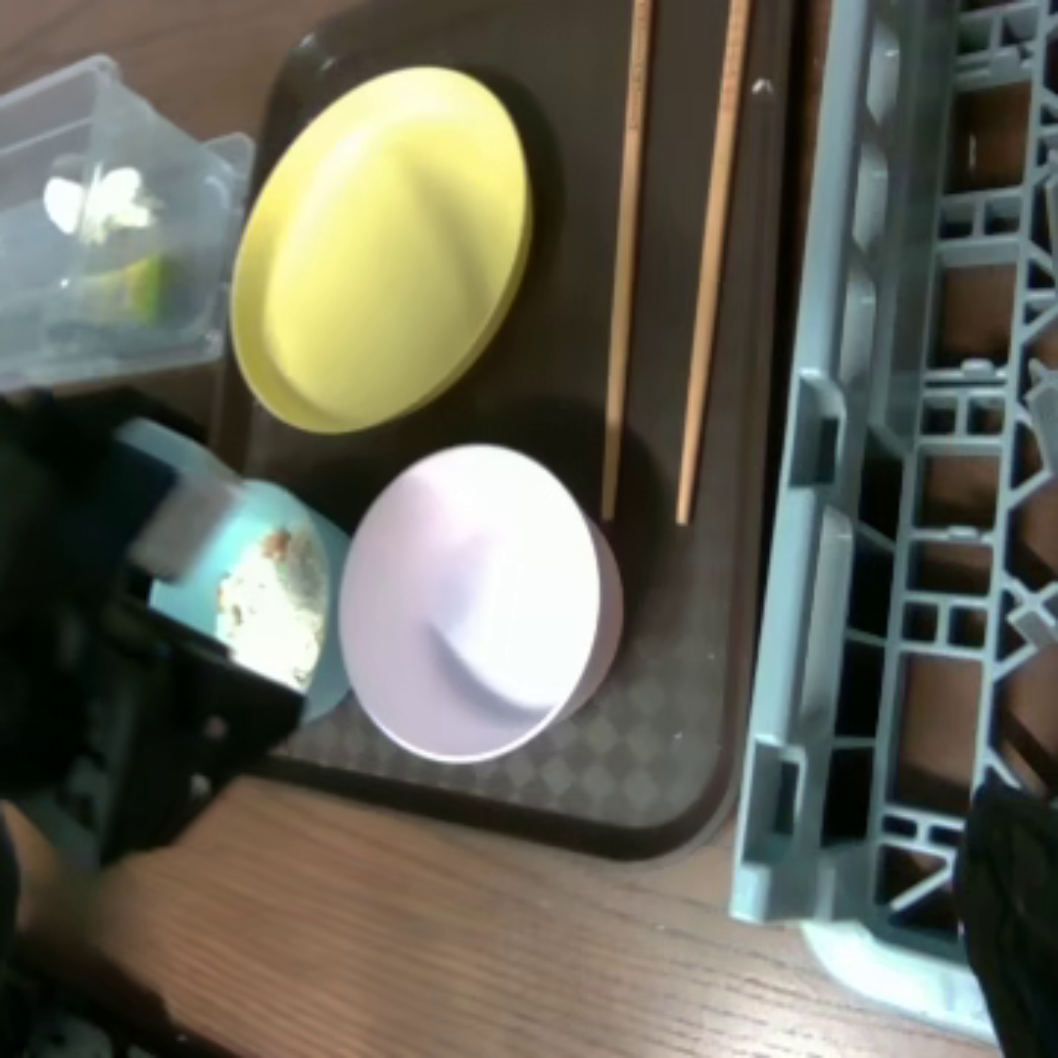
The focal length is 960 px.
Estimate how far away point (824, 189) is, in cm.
25.3
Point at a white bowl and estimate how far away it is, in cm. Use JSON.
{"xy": [480, 592], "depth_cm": 39.7}
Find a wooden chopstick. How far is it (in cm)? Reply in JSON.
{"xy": [700, 348], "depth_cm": 36.5}
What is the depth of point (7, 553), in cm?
22.7
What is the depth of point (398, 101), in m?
0.47
